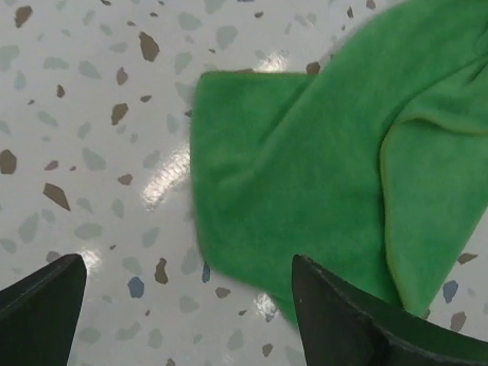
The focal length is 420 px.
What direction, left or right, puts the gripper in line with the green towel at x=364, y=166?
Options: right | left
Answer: right
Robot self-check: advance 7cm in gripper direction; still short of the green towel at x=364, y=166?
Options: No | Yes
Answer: Yes
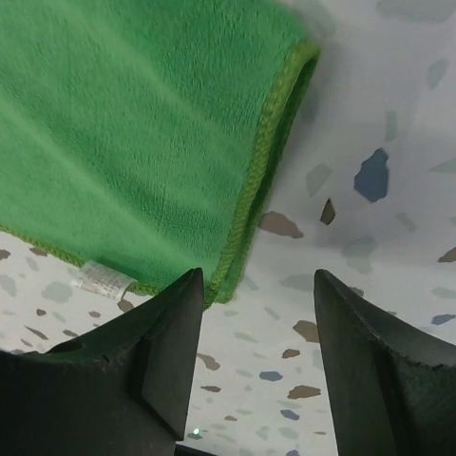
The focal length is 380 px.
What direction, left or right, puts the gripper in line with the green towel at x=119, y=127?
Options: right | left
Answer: left
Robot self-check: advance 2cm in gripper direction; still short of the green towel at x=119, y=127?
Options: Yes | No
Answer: Yes
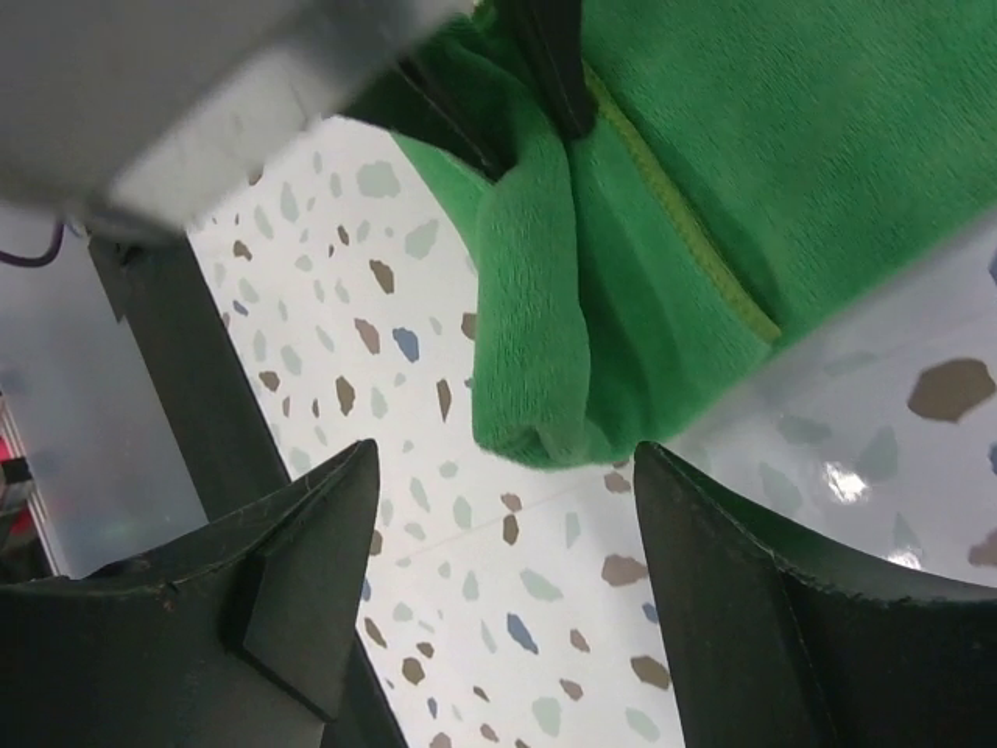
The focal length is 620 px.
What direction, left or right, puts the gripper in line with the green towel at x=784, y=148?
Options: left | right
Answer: right
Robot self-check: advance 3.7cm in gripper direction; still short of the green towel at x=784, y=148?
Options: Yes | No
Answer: Yes
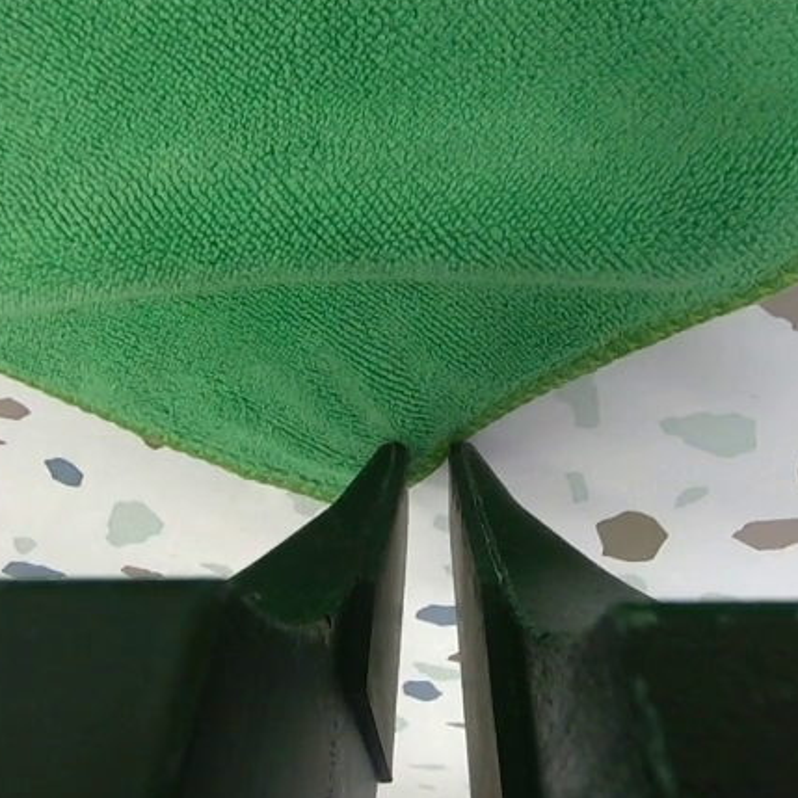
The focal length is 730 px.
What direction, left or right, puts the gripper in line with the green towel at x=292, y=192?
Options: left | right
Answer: left
